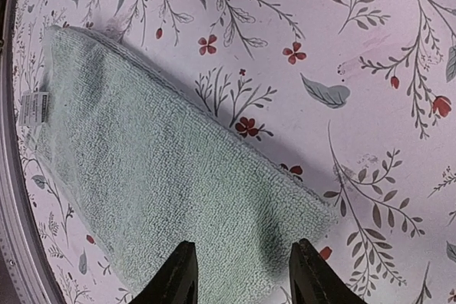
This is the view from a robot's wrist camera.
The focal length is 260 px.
The lateral correction needed for the green towel at pixel <154, 176> is to the left.
The lateral move that lines the hand up with the white care label at pixel <33, 114> is 18.1 cm to the left.
Along the tool axis, the white care label at pixel <33, 114> sits beyond the tool tip by 10.2 cm.
The forward distance from the fingertips along the gripper's pointing direction to the green towel at pixel <154, 176> is 5.4 cm.
